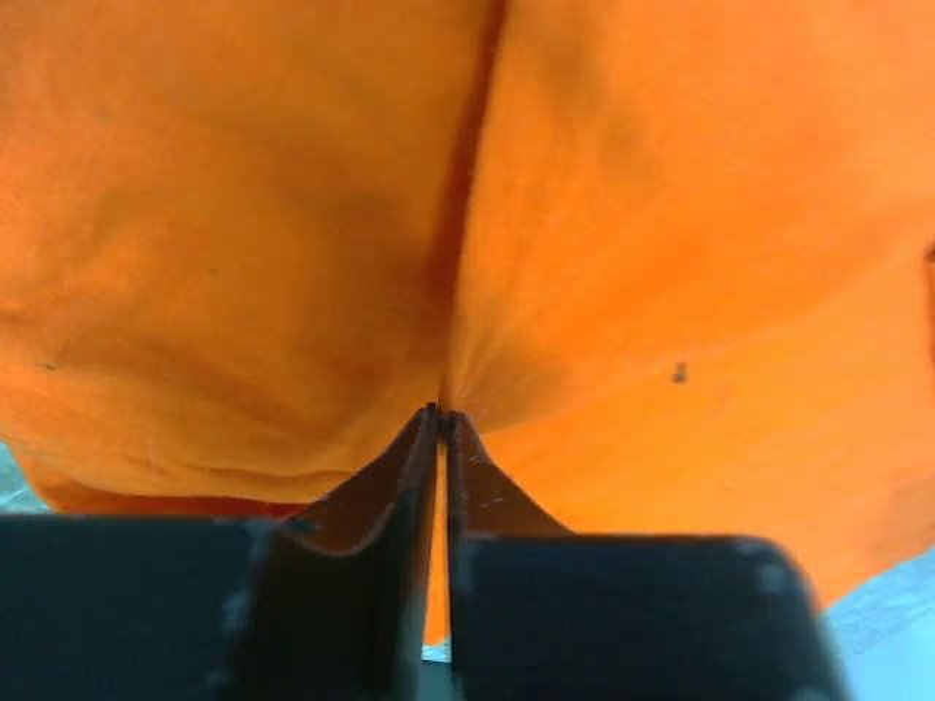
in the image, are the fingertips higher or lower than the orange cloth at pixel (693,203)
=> lower
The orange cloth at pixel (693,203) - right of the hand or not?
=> yes
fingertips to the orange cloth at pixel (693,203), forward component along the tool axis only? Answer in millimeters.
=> 57 mm
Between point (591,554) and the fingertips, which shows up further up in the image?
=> the fingertips
